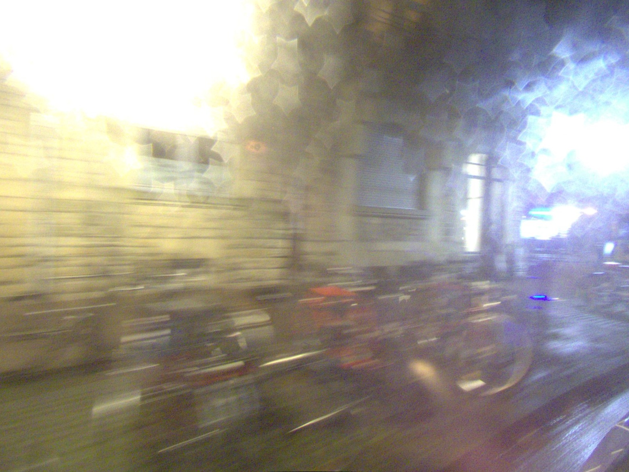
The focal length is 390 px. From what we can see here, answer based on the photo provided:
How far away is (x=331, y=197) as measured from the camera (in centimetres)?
860

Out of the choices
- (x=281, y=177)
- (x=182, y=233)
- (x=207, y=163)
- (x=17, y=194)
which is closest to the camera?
(x=17, y=194)

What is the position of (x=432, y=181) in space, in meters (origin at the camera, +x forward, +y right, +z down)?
(9.98, 3.01, -1.34)

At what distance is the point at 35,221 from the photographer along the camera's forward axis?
5.59 metres

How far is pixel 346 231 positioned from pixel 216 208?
3.08 m

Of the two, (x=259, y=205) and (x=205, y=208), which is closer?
(x=205, y=208)

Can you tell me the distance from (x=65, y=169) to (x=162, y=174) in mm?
1482

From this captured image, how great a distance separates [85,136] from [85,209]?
1.04 m

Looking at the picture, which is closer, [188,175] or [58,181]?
[58,181]

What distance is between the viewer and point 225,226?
23.5 ft

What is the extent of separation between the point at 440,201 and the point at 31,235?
8674 millimetres

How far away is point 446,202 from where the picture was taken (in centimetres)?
1017

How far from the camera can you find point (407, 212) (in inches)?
374

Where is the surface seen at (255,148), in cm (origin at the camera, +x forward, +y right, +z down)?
(750, -113, -162)

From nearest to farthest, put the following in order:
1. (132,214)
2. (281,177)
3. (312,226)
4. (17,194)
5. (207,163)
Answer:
(17,194)
(132,214)
(207,163)
(281,177)
(312,226)

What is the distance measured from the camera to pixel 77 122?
567cm

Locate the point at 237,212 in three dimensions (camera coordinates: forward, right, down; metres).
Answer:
(7.26, -1.43, -0.42)

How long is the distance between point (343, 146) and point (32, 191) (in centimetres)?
577

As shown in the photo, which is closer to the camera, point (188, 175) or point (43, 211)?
point (43, 211)

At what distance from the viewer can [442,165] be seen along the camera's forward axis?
9.83m

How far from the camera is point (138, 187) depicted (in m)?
6.54

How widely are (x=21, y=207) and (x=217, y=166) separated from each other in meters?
3.08

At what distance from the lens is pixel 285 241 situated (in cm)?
794
